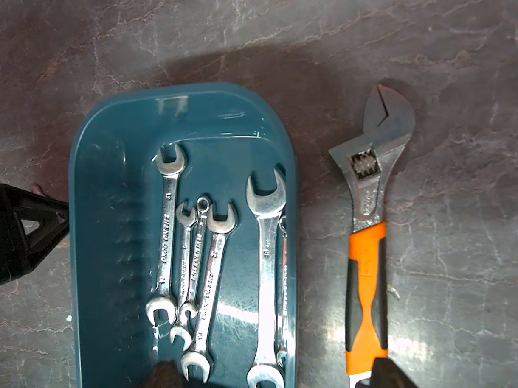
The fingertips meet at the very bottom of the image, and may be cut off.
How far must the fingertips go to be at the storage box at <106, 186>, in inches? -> 7.8 in.
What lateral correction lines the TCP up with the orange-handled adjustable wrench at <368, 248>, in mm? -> 63 mm right.
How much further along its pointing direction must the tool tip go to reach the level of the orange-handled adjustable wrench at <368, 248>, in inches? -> 3.9 in.
